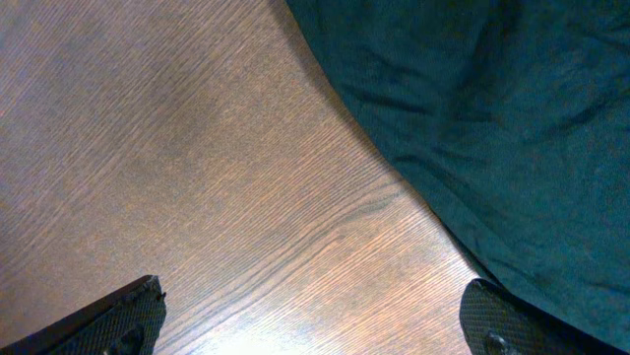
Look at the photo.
end effector aim correction toward the dark garment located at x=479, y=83 (cm; use signs: + is left and down): (-12.3, -3.6)
the dark garment along-axis offset from the jaw tips (cm): 17.2
